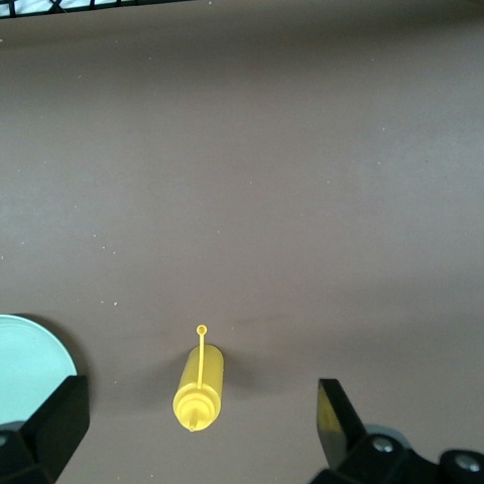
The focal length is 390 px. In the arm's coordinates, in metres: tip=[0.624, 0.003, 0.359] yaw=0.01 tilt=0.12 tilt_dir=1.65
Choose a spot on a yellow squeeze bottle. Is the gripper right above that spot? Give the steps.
Yellow squeeze bottle: pixel (197, 400)
Where the gripper would land: (224, 288)
Gap right in the image ~ -0.024 m
Gap up in the image ~ -0.091 m
Image right, in the arm's axes = (cos(yaw), sin(yaw)) = (cos(0.01), sin(0.01)) = (1.000, 0.010)
Image up, in the arm's axes = (-sin(yaw), cos(yaw)) = (-0.010, 1.000)
Move = gap right * image right + gap up * image up = -0.024 * (1.000, 0.010) + (-0.091) * (-0.010, 1.000) = (-0.023, -0.091) m
Goal = tip + move = (0.624, 0.003) + (-0.023, -0.091) = (0.601, -0.088) m
Distance to move = sqrt((-0.023)**2 + (-0.091)**2) = 0.094 m
Lined up (within 0.02 m)? 0.094 >= 0.02, so no
